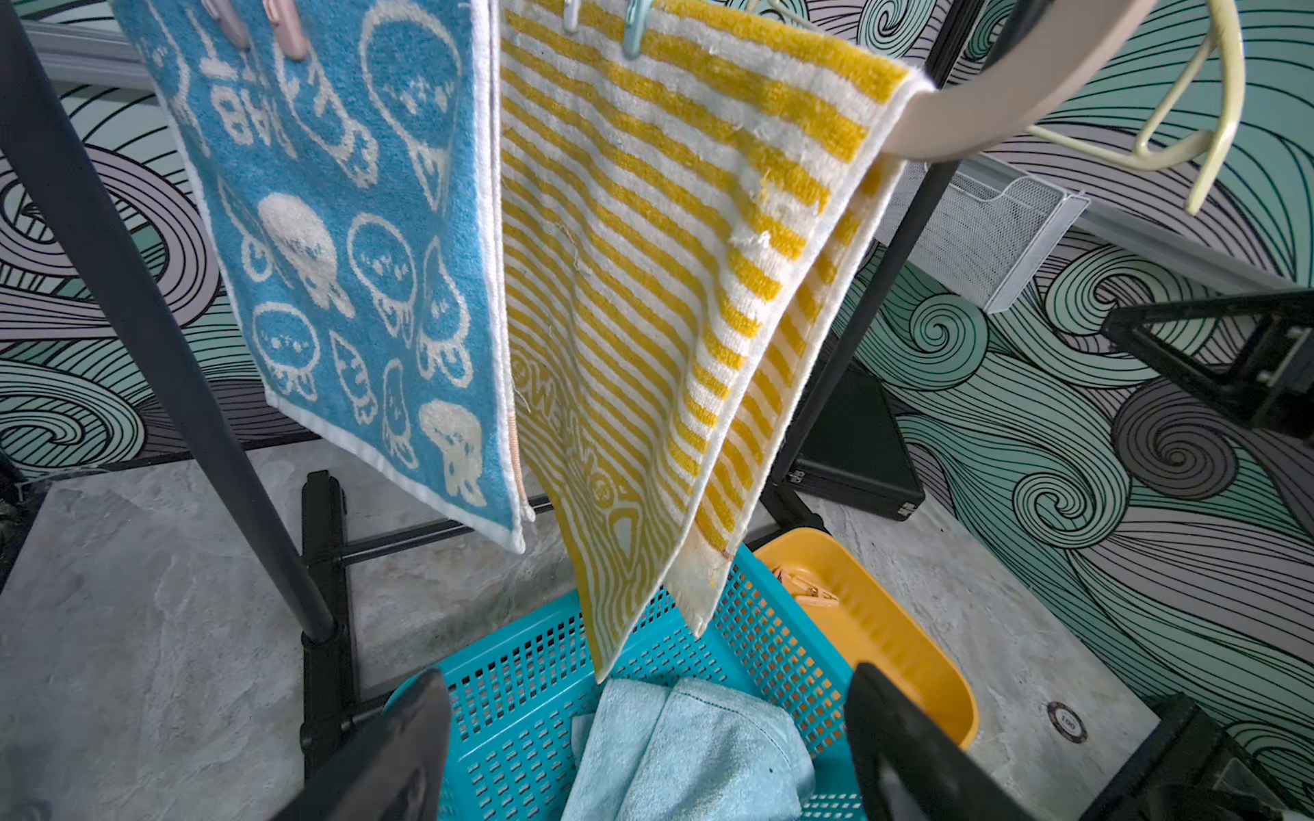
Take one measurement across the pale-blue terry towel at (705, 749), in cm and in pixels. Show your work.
Real span ≈ 20.0 cm
Edges: (583, 749), (806, 749)
Apparent span = 806 - 583 = 223 px
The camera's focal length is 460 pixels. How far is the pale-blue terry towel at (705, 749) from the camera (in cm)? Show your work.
Depth = focal length × real span / apparent span = 460 × 20.0 / 223 = 41.3 cm
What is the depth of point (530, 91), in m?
0.27
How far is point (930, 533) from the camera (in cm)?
70.0
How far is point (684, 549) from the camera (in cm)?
30.1
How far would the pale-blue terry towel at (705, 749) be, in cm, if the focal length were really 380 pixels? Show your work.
Depth = focal length × real span / apparent span = 380 × 20.0 / 223 = 34.1 cm
